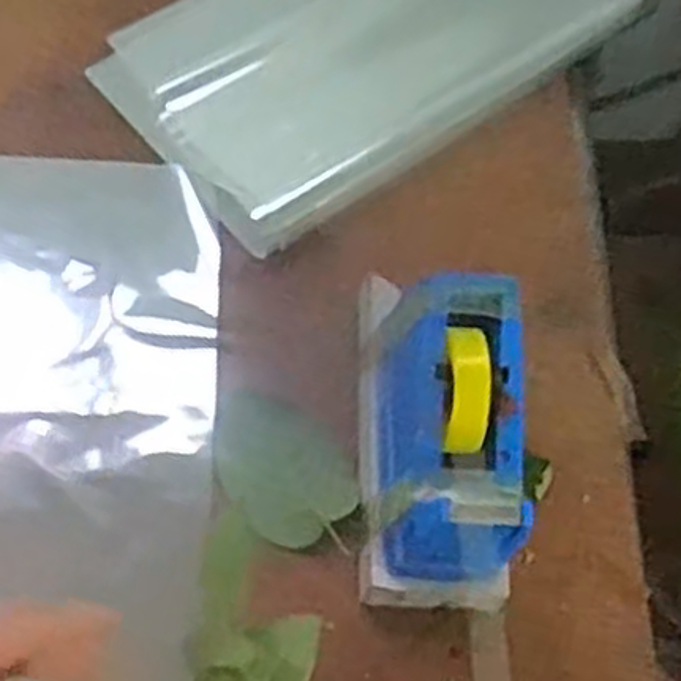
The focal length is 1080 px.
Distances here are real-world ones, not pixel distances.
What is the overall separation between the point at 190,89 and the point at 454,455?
0.297 metres

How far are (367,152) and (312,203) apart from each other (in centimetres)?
5.2

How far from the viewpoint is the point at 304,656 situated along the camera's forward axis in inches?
18.48

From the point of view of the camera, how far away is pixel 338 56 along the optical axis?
26.91 inches

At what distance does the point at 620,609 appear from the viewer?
56.2 centimetres

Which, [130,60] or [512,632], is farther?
[130,60]

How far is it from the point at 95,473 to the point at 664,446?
641 millimetres

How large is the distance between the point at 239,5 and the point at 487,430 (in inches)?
13.68

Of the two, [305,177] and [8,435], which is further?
[305,177]

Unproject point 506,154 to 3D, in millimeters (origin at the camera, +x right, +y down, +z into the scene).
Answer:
(102, -115, 674)

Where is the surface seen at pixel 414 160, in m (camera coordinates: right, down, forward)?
(0.045, -0.109, 0.662)

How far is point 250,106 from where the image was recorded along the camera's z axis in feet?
2.158

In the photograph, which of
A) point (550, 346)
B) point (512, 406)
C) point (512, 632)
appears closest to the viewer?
point (512, 406)

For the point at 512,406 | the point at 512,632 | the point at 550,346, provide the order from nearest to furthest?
the point at 512,406 < the point at 512,632 < the point at 550,346

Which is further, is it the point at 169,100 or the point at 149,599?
the point at 169,100

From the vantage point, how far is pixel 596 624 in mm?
558

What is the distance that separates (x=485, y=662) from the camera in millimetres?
544

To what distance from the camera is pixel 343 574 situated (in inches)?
21.88

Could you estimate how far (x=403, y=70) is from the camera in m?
0.682

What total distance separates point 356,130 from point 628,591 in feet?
1.007

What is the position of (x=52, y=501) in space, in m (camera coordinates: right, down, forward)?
(-0.151, 0.085, 0.558)

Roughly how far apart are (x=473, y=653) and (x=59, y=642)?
253 millimetres

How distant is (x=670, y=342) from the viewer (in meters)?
1.060
